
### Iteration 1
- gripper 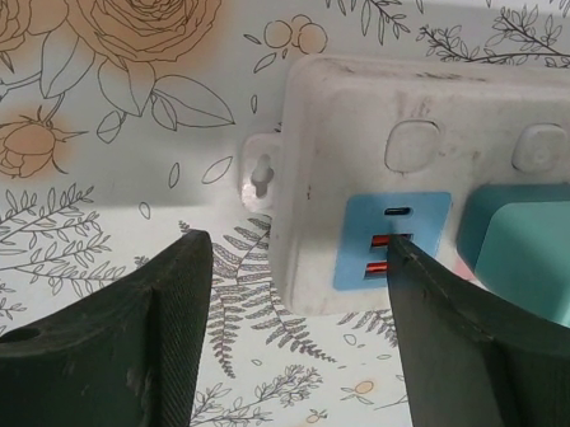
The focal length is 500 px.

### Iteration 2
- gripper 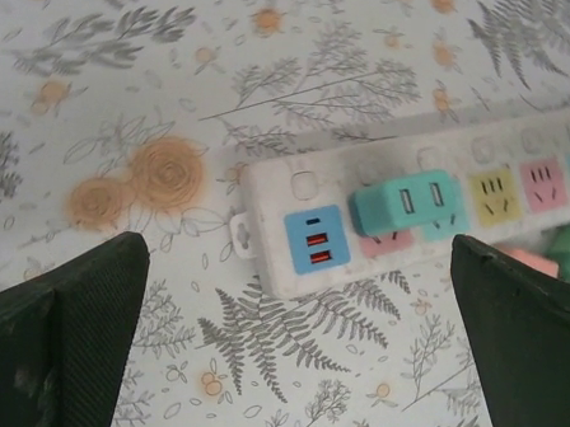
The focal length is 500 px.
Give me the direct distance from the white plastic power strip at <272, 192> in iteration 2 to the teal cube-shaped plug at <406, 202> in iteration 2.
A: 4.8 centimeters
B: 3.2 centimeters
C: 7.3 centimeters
C
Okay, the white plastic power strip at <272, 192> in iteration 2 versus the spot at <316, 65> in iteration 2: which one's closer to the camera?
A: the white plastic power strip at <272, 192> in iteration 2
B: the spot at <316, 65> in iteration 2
A
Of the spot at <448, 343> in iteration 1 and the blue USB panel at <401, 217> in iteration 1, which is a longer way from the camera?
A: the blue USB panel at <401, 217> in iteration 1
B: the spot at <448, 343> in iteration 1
A
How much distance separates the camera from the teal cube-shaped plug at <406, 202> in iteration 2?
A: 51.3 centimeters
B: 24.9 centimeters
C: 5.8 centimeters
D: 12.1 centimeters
B
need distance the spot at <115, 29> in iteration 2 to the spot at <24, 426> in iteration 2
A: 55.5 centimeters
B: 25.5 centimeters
B
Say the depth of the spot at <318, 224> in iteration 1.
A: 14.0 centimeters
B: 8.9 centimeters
A
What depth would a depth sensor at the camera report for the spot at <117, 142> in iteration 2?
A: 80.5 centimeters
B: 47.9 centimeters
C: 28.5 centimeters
C
